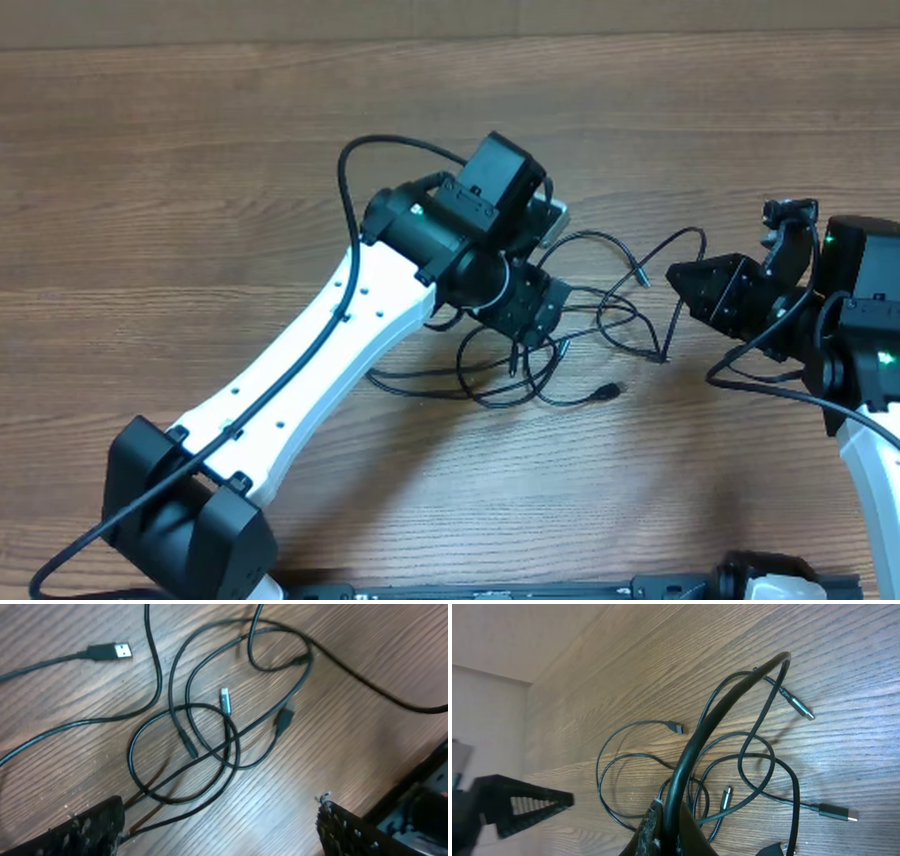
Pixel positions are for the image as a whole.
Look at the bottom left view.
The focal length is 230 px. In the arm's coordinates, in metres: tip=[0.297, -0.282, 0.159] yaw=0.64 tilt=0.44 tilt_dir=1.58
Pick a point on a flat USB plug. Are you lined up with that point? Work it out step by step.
Flat USB plug: at (112, 652)
Where the gripper would land: (183, 745)
Gap right in the picture ≈ -0.067 m
Gap up in the picture ≈ 0.093 m
Picture right, in the arm's axes = (cos(yaw), sin(yaw)) = (cos(0.64), sin(0.64)) = (0.802, 0.597)
Picture up, in the arm's axes = (-sin(yaw), cos(yaw)) = (-0.597, 0.802)
Move = gap right × picture right + gap up × picture up = -0.067 × (0.802, 0.597) + 0.093 × (-0.597, 0.802) = (-0.109, 0.035) m
Goal = tip + move = (0.297, -0.282) + (-0.109, 0.035) = (0.188, -0.247) m
Length of the move = √((-0.109)² + 0.035²) = 0.114 m
Lined up (within 0.02 m)? 0.114 ≥ 0.02, so no
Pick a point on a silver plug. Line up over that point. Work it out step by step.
Silver plug: at (224, 698)
Where the gripper would land: (183, 745)
Gap right in the picture ≈ 0.046 m
Gap up in the picture ≈ 0.052 m
Picture right, in the arm's axes = (cos(yaw), sin(yaw)) = (cos(0.64), sin(0.64)) = (0.802, 0.597)
Picture up, in the arm's axes = (-sin(yaw), cos(yaw)) = (-0.597, 0.802)
Move = gap right × picture right + gap up × picture up = 0.046 × (0.802, 0.597) + 0.052 × (-0.597, 0.802) = (0.006, 0.069) m
Goal = tip + move = (0.297, -0.282) + (0.006, 0.069) = (0.303, -0.213) m
Length of the move = √(0.006² + 0.069²) = 0.069 m
Lined up to begin with (within 0.02 m)? 0.069 ≥ 0.02, so no
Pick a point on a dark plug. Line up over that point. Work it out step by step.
Dark plug: at (284, 719)
Where the gripper would land: (183, 745)
Gap right in the picture ≈ 0.124 m
Gap up in the picture ≈ 0.029 m
Picture right, in the arm's axes = (cos(yaw), sin(yaw)) = (cos(0.64), sin(0.64)) = (0.802, 0.597)
Picture up, in the arm's axes = (-sin(yaw), cos(yaw)) = (-0.597, 0.802)
Move = gap right × picture right + gap up × picture up = 0.124 × (0.802, 0.597) + 0.029 × (-0.597, 0.802) = (0.082, 0.097) m
Goal = tip + move = (0.297, -0.282) + (0.082, 0.097) = (0.379, -0.185) m
Length of the move = √(0.082² + 0.097²) = 0.127 m
Lined up to begin with (within 0.02 m)? 0.127 ≥ 0.02, so no
